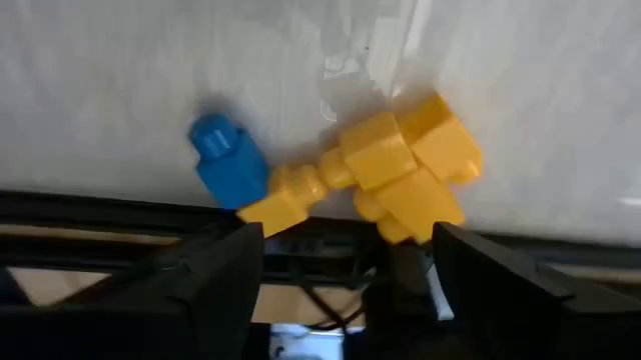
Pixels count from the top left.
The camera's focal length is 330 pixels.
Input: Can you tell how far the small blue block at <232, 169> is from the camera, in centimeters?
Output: Around 20.8 cm.
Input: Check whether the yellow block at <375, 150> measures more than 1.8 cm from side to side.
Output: Yes.
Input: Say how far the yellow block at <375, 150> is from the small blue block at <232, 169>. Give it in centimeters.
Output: Around 9.1 cm.
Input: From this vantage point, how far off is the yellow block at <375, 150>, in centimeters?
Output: Around 20.1 cm.
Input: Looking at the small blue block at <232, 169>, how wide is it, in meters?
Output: Around 0.041 m.
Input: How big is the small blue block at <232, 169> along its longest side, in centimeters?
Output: Around 6.5 cm.
